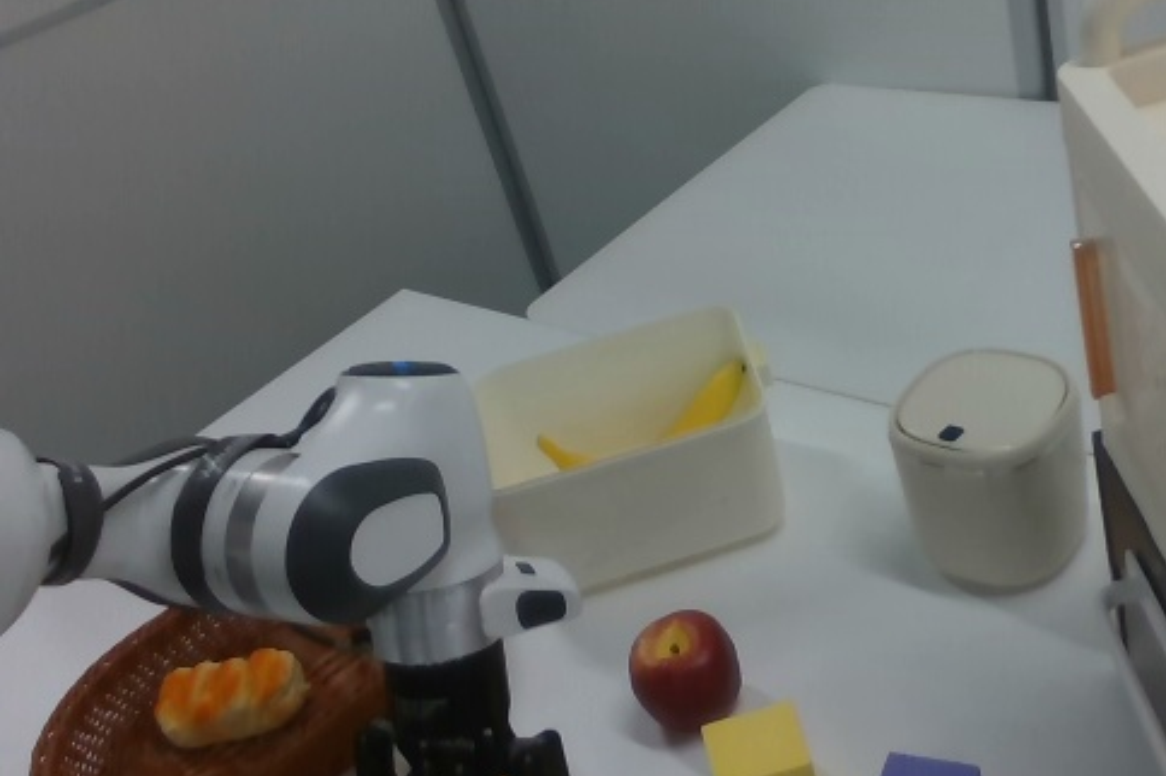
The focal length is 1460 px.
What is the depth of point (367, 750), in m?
0.961
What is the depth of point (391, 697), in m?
0.913
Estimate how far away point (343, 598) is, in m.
0.794
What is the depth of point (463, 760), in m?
0.928
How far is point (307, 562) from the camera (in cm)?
77.9
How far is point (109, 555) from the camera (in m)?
0.799
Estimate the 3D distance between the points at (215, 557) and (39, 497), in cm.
17.6
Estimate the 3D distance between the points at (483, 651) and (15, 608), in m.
0.341
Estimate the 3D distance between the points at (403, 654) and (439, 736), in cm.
6.0
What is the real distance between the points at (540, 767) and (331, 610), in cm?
19.1
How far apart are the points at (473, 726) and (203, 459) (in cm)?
23.3
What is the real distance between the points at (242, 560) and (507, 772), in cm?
25.5
